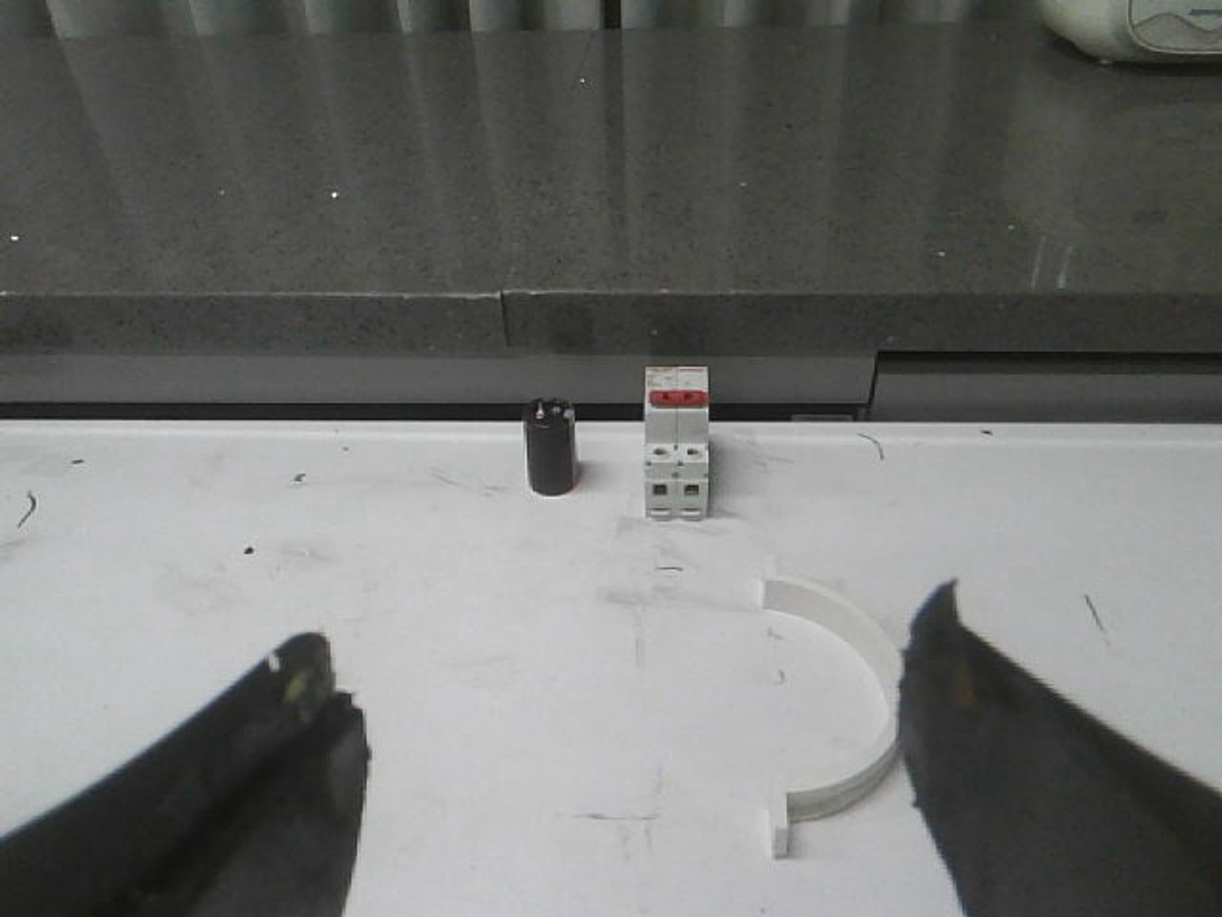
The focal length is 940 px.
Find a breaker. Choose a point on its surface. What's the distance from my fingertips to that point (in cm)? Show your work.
Where the fingertips would meet: pixel (629, 694), depth ≈ 11.7 cm
Breaker: pixel (676, 390), depth ≈ 50.8 cm
Ahead = object depth − fingertip depth = 50.8 − 11.7 = 39.1 cm
Right of the fingertips ≈ 3.6 cm
Down from the fingertips ≈ -5.7 cm
Distance = √(ahead² + right² + down²) = √(39.1² + 3.6² + (-5.7)²) = 39.7 cm
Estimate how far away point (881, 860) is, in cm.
36.9
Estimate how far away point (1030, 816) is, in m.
0.082
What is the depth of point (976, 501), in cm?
53.6
